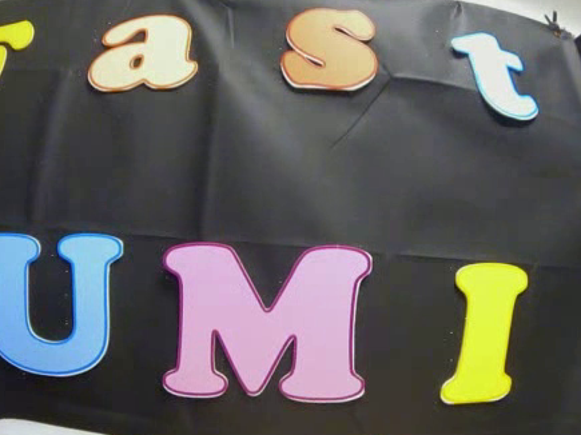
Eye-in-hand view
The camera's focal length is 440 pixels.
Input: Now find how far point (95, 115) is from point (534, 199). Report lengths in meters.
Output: 0.888
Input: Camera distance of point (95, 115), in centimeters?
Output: 74.8
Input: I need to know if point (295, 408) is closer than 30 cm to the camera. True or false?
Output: false
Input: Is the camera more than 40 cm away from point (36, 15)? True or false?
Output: true
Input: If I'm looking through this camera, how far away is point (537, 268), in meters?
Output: 0.733
